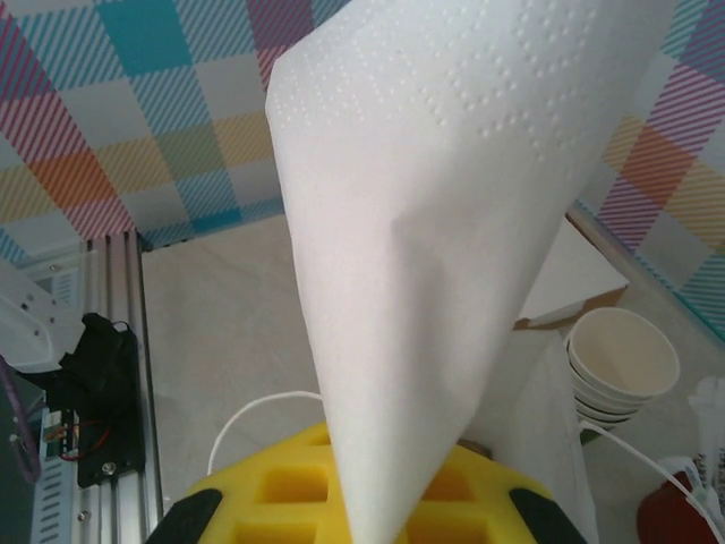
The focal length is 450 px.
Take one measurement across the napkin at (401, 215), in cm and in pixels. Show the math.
Real span ~ 4.1 cm
Endpoints: (274, 151), (533, 282)
Apparent span = sqrt((533 - 274)**2 + (282 - 151)**2) = 290 px
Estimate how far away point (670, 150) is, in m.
0.59
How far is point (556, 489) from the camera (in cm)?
27.4
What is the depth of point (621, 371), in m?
0.39
